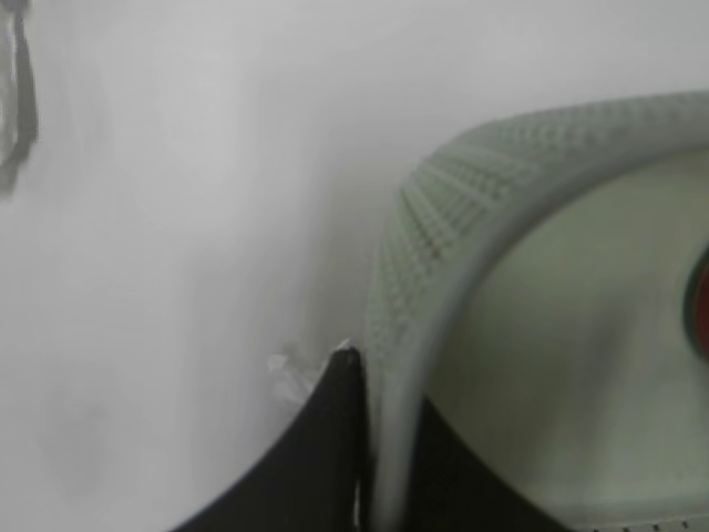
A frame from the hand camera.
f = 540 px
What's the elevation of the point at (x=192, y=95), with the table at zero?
0.0in
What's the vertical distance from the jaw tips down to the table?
3.8in
